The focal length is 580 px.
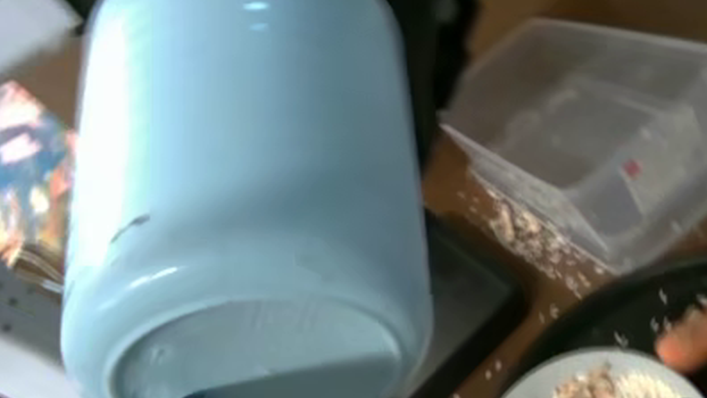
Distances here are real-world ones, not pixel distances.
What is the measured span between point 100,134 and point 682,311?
448 mm

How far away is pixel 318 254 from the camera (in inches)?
3.27

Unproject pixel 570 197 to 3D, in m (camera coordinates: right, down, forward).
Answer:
(0.175, -0.002, 0.450)

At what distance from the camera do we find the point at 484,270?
59.5cm

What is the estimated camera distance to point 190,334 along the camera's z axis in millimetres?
87

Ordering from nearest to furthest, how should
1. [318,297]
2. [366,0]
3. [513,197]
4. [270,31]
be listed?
[318,297]
[270,31]
[366,0]
[513,197]

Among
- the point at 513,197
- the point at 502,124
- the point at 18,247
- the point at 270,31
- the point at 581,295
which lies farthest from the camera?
the point at 18,247

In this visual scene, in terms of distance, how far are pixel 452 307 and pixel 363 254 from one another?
1.709 ft

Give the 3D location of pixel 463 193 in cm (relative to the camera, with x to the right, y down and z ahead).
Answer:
(14.4, -0.7, 74.2)

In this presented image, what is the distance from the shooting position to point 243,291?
0.08 metres

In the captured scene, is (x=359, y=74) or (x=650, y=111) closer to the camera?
(x=359, y=74)

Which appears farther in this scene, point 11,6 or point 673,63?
point 673,63

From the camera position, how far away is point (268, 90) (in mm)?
100

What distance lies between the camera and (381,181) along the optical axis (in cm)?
9.8

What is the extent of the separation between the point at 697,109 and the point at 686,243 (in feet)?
0.38

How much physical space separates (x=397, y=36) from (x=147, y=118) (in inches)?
2.53

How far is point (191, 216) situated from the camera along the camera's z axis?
3.37 inches

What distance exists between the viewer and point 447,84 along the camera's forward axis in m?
0.22

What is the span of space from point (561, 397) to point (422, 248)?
39.8cm

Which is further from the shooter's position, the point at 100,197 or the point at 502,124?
the point at 502,124

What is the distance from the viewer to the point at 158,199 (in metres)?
0.09

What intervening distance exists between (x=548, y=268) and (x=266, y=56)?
503 millimetres

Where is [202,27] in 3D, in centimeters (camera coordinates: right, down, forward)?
(-2.7, -3.1, 11.0)
